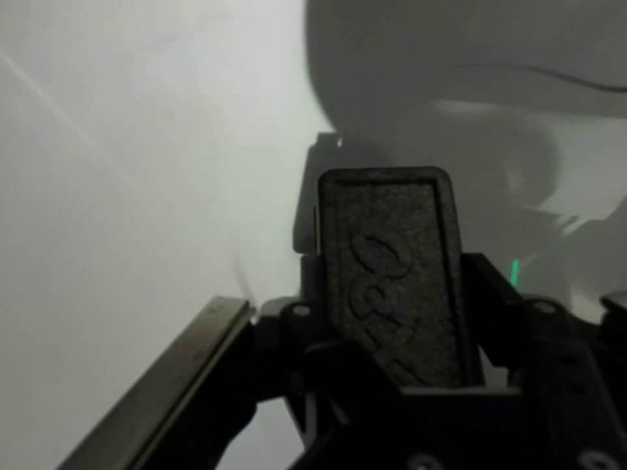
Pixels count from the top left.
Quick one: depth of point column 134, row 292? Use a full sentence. The range from the camera to point column 134, row 292 is 248 mm.
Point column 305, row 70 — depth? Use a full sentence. In camera coordinates, point column 305, row 70 has a depth of 273 mm.
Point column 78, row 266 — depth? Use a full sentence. Point column 78, row 266 appears at a camera distance of 259 mm.
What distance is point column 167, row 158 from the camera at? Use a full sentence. Measured from the camera, point column 167, row 158 is 269 mm away.
